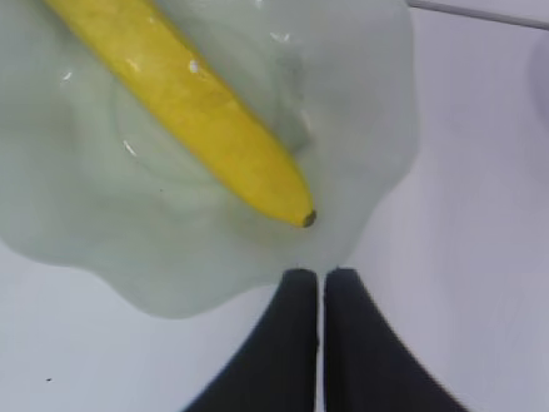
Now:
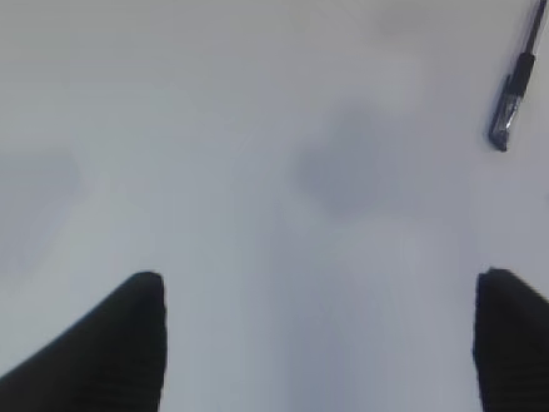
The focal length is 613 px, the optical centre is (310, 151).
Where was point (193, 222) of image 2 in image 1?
out of view
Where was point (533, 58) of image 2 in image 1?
out of view
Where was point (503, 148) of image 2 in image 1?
out of view
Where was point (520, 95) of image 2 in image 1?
out of view
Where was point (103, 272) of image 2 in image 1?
out of view
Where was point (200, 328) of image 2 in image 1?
out of view
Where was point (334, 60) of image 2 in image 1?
out of view
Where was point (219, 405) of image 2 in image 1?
out of view
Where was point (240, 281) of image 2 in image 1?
out of view
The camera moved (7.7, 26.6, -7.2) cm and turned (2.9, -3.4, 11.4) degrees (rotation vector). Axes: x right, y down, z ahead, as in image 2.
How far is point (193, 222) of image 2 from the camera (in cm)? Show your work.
Match in image 1: out of view, so can't triangulate
Depth: about 34.1 cm
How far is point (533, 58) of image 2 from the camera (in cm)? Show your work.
Match in image 1: out of view, so can't triangulate
Depth: about 39.4 cm
